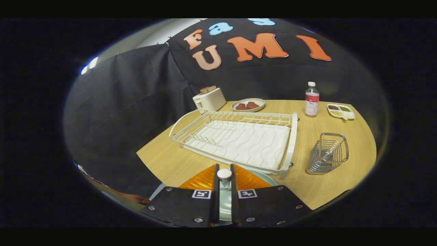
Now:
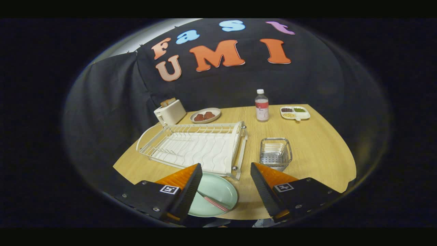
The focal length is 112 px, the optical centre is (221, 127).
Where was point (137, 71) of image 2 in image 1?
[173, 60]
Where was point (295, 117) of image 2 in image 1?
[342, 115]
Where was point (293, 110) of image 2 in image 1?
[339, 108]
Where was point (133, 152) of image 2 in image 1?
[164, 139]
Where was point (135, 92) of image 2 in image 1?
[171, 80]
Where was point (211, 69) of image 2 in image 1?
[253, 59]
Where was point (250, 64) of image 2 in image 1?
[292, 57]
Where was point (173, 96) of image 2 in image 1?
[212, 84]
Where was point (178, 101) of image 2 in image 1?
[218, 89]
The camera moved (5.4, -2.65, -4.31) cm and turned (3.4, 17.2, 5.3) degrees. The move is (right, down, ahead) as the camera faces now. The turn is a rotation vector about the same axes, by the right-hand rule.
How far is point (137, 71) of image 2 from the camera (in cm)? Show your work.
Same point in image 1: (173, 60)
Lens distortion: too large to triangulate
Depth: about 77.4 cm
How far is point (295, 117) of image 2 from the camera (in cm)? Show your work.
Same point in image 1: (342, 115)
Lens distortion: too large to triangulate
Depth: about 46.8 cm
